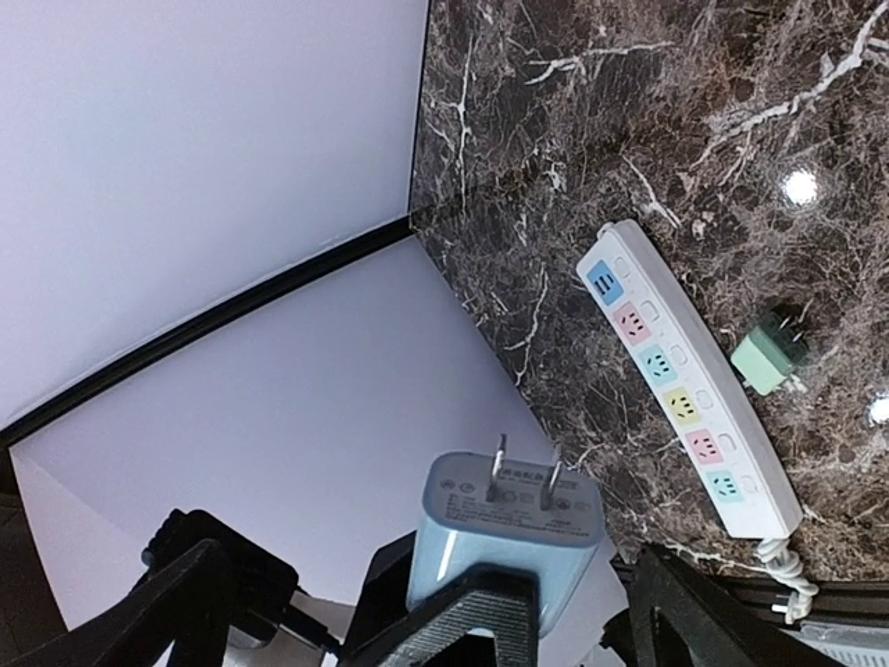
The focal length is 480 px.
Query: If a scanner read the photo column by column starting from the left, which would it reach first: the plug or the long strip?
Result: the plug
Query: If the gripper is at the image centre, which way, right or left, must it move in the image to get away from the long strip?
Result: left
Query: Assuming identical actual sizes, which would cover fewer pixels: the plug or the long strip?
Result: the long strip
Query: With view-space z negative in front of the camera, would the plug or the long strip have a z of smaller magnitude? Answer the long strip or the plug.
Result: the plug
